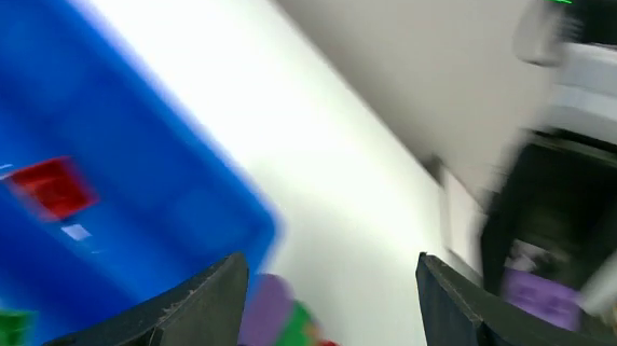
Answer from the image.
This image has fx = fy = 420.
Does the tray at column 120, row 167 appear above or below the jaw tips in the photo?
above
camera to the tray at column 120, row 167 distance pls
10.6 inches
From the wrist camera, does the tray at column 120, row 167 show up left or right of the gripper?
left
